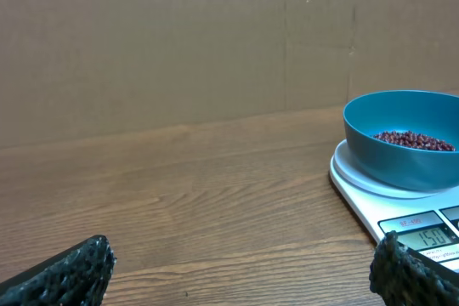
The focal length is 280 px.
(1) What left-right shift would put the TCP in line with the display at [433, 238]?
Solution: right 185mm
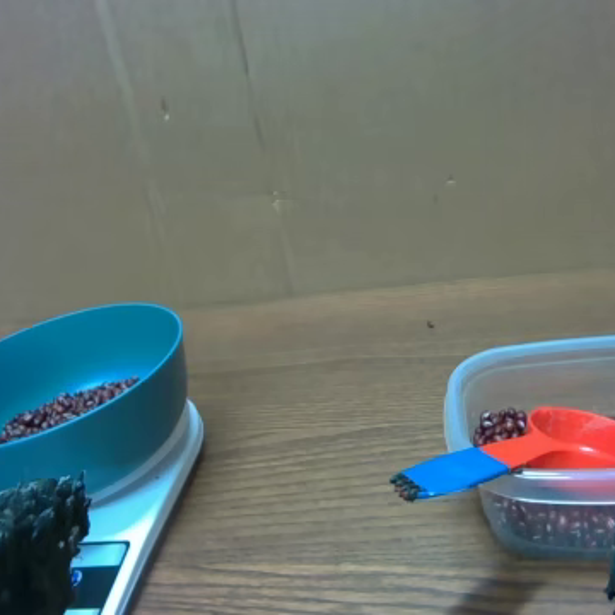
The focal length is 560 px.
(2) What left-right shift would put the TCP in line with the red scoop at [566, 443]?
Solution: right 106mm
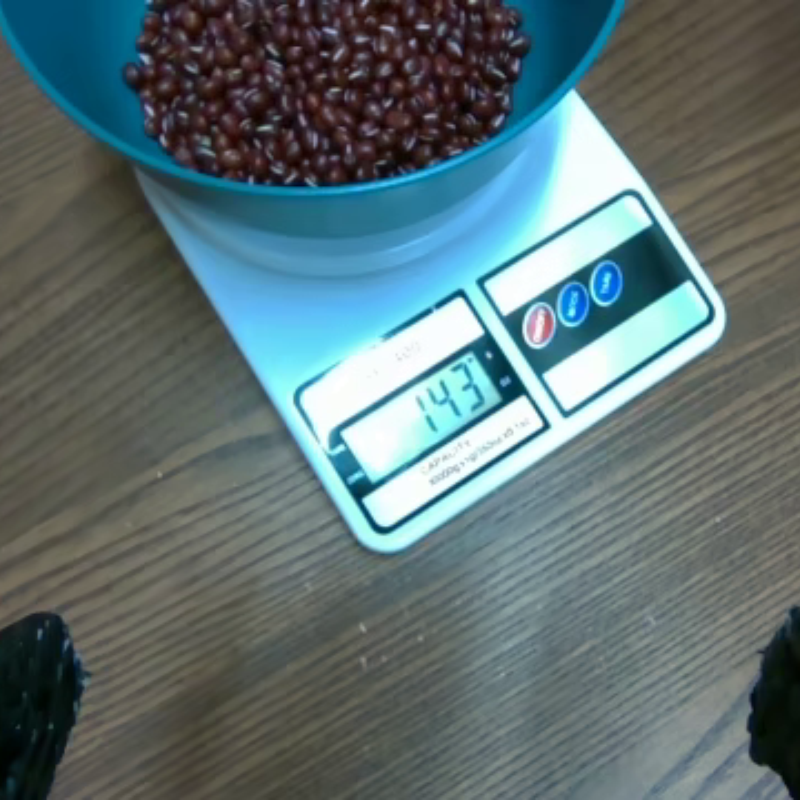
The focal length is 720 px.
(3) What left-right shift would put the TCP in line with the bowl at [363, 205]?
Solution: left 16mm
